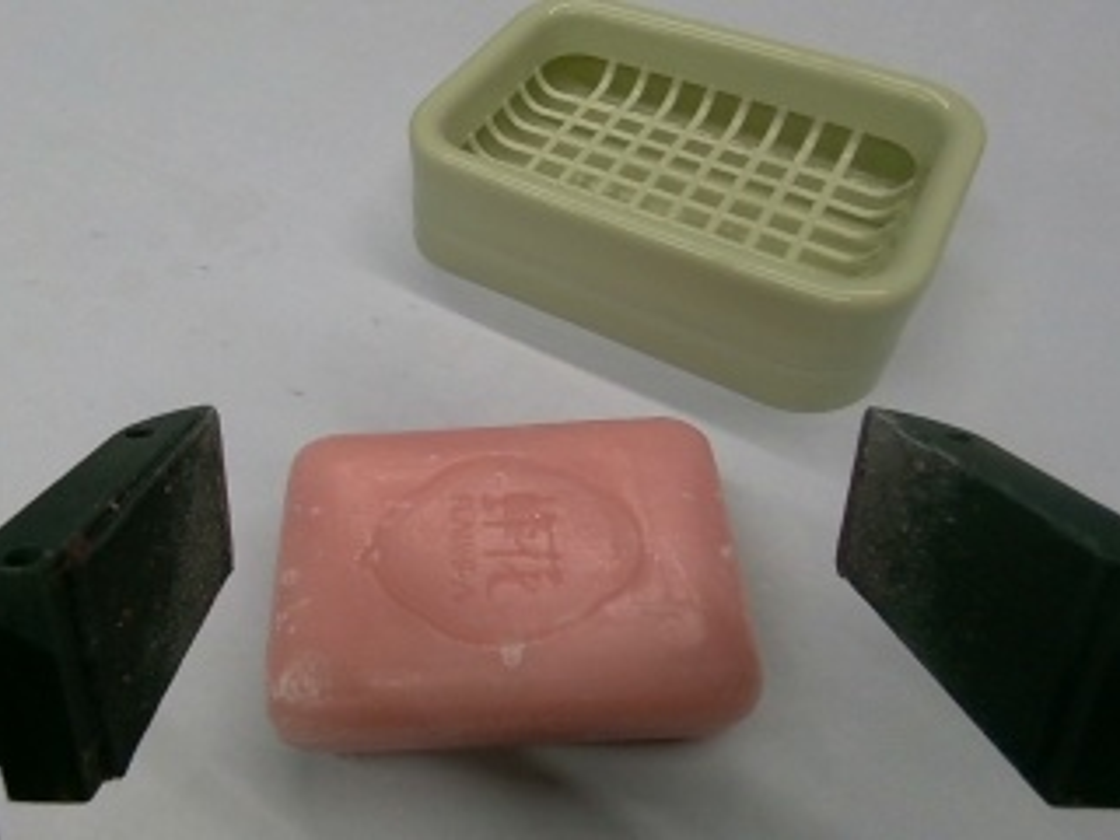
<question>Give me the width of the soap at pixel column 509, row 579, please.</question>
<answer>Roughly 0.052 m.</answer>
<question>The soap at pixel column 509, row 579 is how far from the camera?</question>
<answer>Roughly 0.119 m.</answer>
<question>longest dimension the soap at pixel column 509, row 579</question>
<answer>Roughly 0.074 m.</answer>
